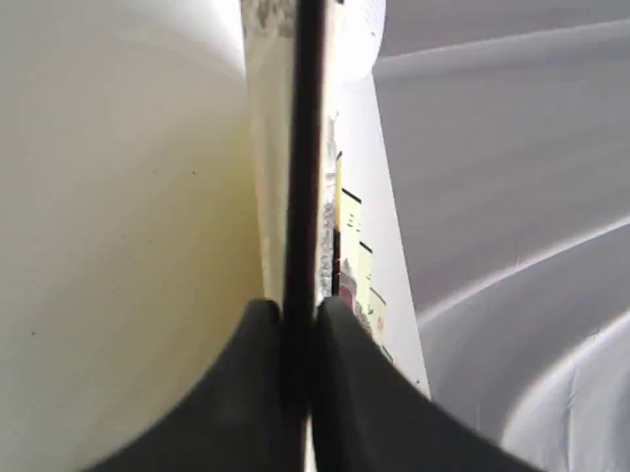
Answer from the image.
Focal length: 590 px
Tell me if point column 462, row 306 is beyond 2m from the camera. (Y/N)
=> N.
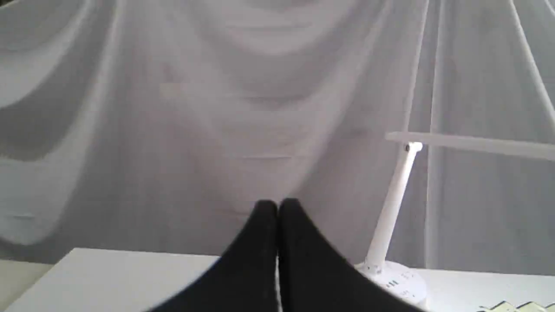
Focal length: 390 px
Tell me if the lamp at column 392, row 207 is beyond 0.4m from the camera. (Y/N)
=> Y.
